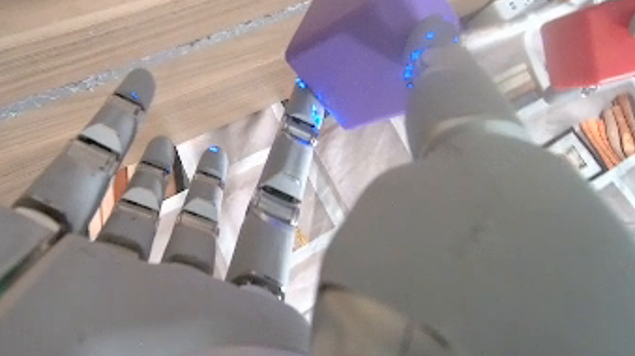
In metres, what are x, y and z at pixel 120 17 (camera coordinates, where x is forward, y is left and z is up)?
(0.273, 0.139, 0.105)

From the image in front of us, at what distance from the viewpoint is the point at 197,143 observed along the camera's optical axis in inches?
23.94

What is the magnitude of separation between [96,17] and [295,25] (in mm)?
234

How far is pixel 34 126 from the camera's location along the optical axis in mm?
331

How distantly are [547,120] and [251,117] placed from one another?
558 mm

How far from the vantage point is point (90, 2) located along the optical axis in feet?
0.801

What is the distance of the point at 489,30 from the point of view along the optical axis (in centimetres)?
84.3

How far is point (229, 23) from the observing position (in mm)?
367

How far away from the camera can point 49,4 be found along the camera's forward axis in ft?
0.735

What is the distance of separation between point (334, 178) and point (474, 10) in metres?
0.403

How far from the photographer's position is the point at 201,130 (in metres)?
0.594

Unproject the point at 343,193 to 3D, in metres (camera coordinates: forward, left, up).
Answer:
(0.665, -0.034, -0.022)

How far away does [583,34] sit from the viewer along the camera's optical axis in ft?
0.867

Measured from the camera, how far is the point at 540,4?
902 mm

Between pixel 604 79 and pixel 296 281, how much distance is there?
442 millimetres

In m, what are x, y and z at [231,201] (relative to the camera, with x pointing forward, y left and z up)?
(0.609, 0.131, -0.032)
